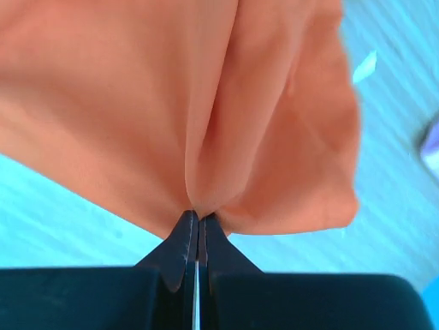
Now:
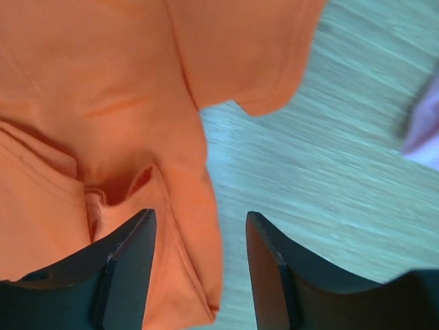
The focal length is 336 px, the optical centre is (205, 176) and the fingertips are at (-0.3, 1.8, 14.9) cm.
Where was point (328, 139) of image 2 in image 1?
[375, 132]
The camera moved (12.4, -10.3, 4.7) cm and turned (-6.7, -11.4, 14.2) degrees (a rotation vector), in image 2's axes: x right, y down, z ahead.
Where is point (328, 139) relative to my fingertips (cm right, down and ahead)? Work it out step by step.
Match in image 1: (375, 132)
Lens distortion: small
Corrected for the turn = (375, 132) rotated by (6.7, 11.4, -14.2) degrees = (452, 26)
Parallax in x = 452 - 328 = 124 px
Pixels from centre = 452 - 205 = 247 px
Depth = (focal length * move right - pixels from centre * move ahead) / parallax = (336 * 12.4 - 247 * 4.7) / 124 = (4166.4 - 1160.9) / 124 = 3005.5 / 124 = 24.2 cm
Right of the camera = (x - centre x) * depth / focal length = (328 - 205) * 24.2 / 336 = 8.9 cm
Down from the camera = (y - centre y) * depth / focal length = (139 - 176) * 24.2 / 336 = -2.7 cm
Offset = (right, down, depth) - fingertips = (8.9, -2.7, 24.2) - (-0.3, 1.8, 14.9) = (9.2, -4.5, 9.3) cm
Between the fingers? no
